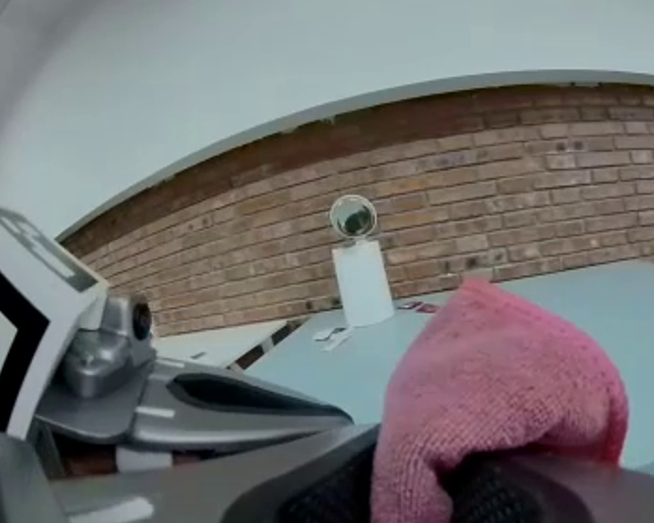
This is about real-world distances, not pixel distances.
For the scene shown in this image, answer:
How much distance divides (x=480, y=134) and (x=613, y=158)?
0.515 m

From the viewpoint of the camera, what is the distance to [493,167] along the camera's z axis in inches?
31.98

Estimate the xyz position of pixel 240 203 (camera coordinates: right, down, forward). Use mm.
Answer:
(-343, -227, 1152)

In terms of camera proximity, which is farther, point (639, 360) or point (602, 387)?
point (639, 360)

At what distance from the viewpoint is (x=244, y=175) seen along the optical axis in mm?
1135

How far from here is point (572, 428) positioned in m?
0.051

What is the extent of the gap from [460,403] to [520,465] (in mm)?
24

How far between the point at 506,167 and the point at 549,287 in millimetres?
434

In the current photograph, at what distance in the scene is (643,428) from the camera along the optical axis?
12.9 centimetres

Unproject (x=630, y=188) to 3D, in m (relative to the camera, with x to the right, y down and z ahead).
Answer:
(1.050, -0.305, 0.626)

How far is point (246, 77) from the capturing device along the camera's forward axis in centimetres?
95.1

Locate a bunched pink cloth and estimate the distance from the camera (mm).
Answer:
(491, 385), 66 mm

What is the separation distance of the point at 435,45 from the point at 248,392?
3.294ft

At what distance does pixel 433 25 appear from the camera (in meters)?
0.723

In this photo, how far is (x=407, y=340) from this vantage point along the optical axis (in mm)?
566

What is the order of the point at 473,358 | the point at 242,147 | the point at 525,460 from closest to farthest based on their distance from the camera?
the point at 525,460 < the point at 473,358 < the point at 242,147

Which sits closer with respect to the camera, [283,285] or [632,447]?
[632,447]

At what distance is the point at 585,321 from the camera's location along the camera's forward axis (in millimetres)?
378
